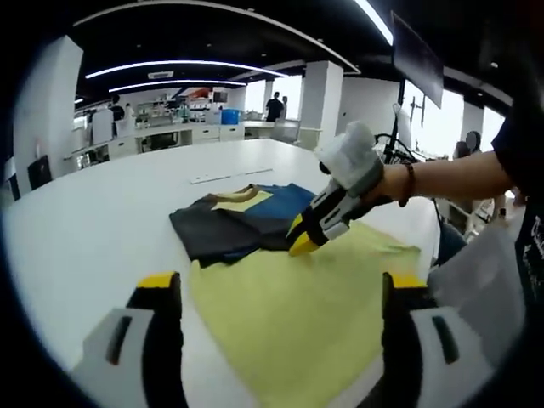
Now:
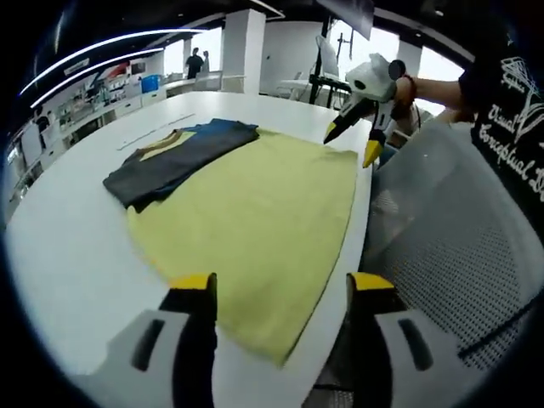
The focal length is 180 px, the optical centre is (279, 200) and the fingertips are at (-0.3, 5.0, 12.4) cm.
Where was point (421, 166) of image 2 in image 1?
[474, 268]
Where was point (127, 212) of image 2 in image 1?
[192, 264]
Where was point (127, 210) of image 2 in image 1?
[192, 263]
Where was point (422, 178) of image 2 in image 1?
[473, 281]
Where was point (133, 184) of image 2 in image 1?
[201, 234]
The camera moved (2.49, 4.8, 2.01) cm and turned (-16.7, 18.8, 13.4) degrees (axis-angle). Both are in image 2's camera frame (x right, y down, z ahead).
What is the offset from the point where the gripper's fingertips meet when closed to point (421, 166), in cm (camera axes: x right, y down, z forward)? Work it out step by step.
Same point in image 1: (474, 268)
Lens distortion: too large to triangulate
Depth: about 18.2 cm
Right of the camera: about 18.9 cm
Down from the camera: about -4.5 cm
Offset = (right, down, depth) - fingertips = (18.9, -4.5, 18.2) - (-0.3, 5.0, 12.4) = (19.2, -9.5, 5.8) cm
Between the fingers? no
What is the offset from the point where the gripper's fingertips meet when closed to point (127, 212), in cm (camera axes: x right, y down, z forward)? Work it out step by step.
Same point in image 1: (192, 264)
Lens distortion: too large to triangulate
Depth: about 17.6 cm
Right of the camera: about -20.4 cm
Down from the camera: about 1.6 cm
Offset = (right, down, depth) - fingertips = (-20.4, 1.6, 17.6) - (-0.3, 5.0, 12.4) = (-20.1, -3.4, 5.2) cm
Between the fingers? no
